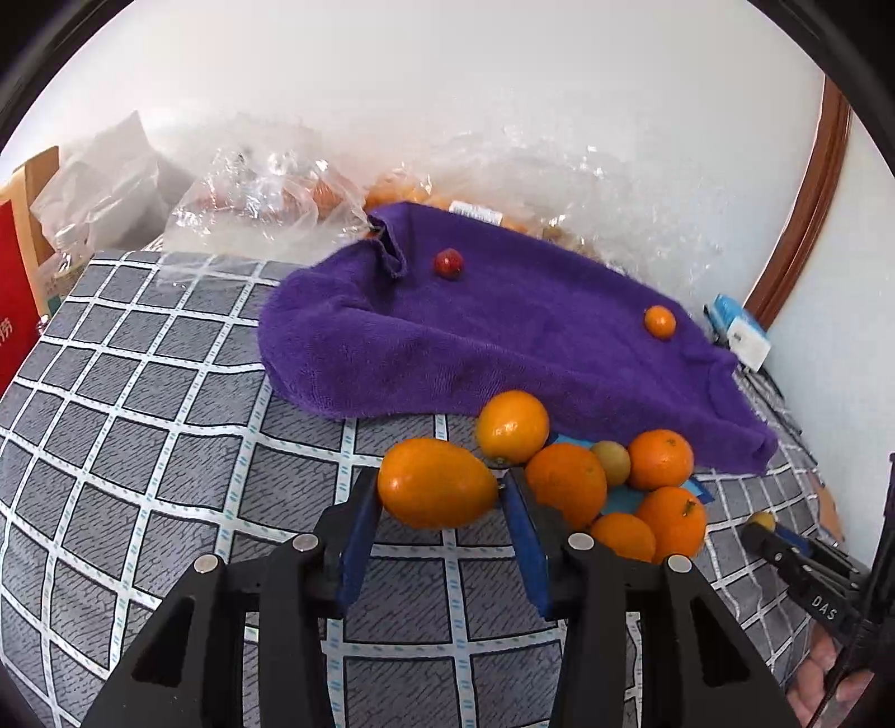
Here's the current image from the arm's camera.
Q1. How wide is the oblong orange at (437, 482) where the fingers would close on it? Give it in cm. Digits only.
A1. 4

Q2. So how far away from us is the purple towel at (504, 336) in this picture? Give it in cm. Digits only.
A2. 22

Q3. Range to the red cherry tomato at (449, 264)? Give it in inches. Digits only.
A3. 10

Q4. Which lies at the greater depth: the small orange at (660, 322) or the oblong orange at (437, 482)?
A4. small orange

